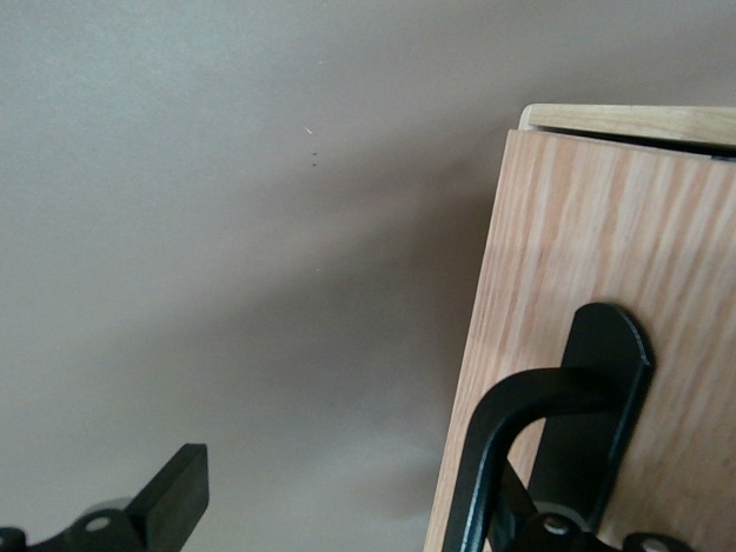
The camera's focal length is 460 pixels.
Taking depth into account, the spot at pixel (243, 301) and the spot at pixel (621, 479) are 11 inches apart.
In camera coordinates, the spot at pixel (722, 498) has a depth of 4 inches.
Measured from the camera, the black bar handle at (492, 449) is 5 inches away.
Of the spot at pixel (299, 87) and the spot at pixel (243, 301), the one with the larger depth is the spot at pixel (243, 301).
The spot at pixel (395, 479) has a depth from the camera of 18 inches.
